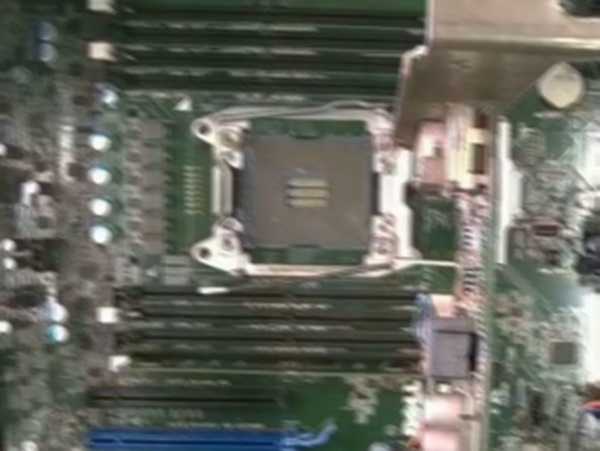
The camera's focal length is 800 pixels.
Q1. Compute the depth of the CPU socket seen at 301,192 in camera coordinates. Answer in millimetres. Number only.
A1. 367

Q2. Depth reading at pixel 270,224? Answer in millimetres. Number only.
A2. 368

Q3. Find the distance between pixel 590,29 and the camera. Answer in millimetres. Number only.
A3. 109

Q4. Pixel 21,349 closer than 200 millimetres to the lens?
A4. no

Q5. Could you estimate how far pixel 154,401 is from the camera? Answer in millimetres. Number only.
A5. 371

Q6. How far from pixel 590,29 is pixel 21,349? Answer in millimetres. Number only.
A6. 332

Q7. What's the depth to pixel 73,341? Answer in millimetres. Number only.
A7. 379

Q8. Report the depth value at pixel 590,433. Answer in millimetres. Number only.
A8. 357

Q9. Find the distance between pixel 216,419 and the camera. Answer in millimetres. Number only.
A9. 372

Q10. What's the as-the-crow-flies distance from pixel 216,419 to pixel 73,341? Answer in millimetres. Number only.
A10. 75

